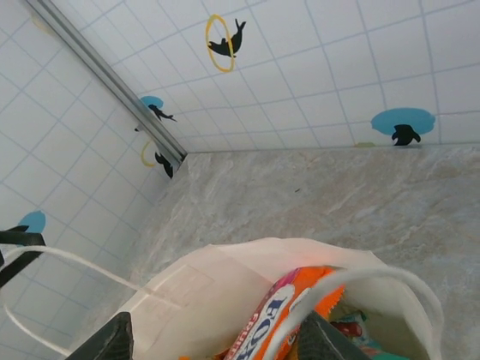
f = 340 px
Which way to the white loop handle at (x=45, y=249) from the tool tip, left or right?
Left.
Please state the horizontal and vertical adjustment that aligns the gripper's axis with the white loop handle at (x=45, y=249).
5.1 inches left and 2.7 inches down.
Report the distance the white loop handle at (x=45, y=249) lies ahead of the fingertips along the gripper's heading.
5.6 inches.
